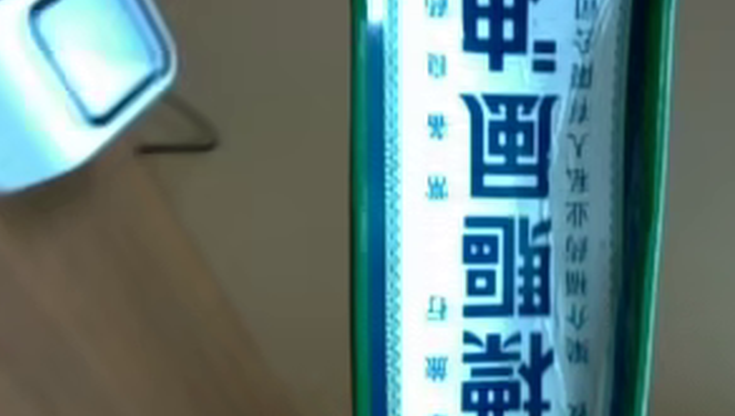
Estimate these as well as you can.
Q: Give the 3D distance separating the point at (247, 195) and the green box at (509, 238). No need to be exact.
A: ~61 centimetres
Q: Work out how far the point at (328, 94) is from the camera's viewpoint. No need to be exact.
A: ~62 centimetres
Q: What distance is the point at (114, 192) from the camera at? No need to be exact.
A: ~61 centimetres
Q: Am I right that the green box at (509, 238) is closer to the camera than the point at (8, 306), or not? (yes/no)
A: yes
Q: Who is nearer to the camera, the point at (265, 220) or the point at (552, 311)?
A: the point at (552, 311)
